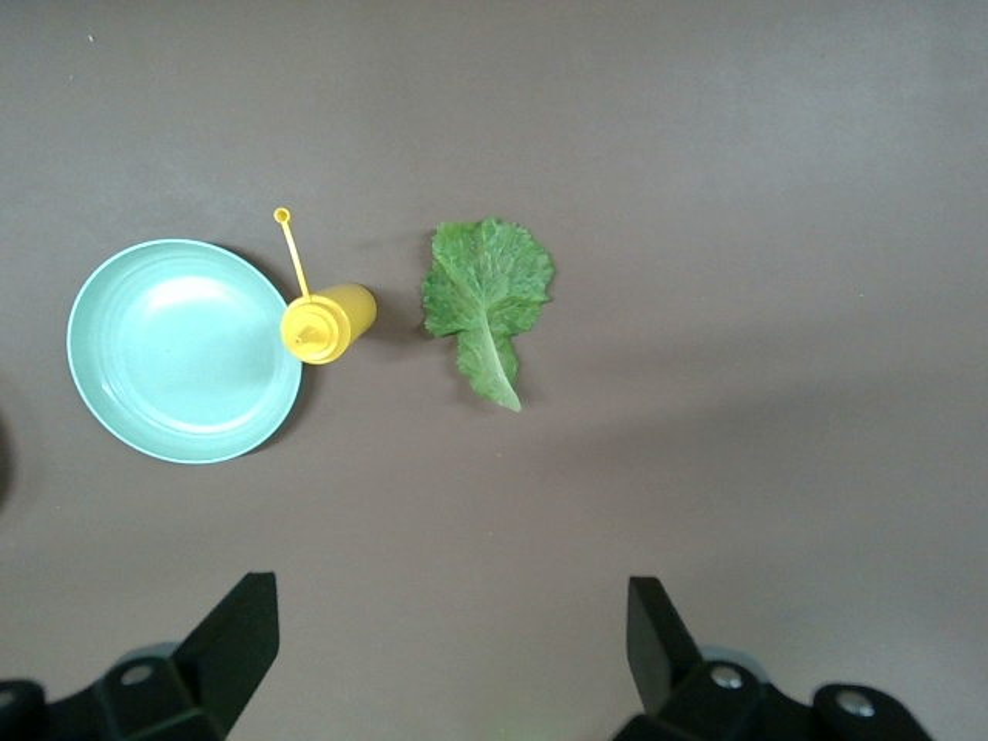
Input: Tell me how to nudge the arm so it's aiming right at the leaf.
Output: Right by 0.4 centimeters, up by 9.5 centimeters.
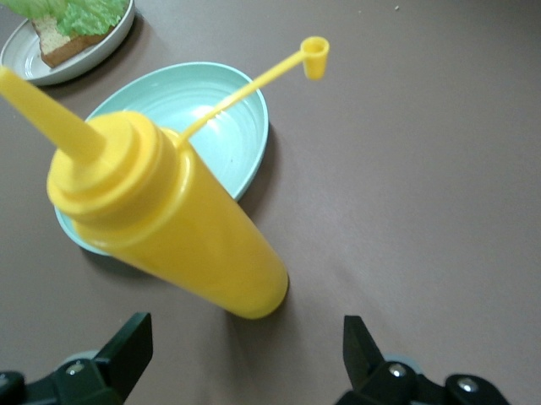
Input: Tell me how to nudge the arm so it's aiming right at the lettuce @ [83, 17].
Output: Left by 22.4 centimeters, up by 26.4 centimeters.
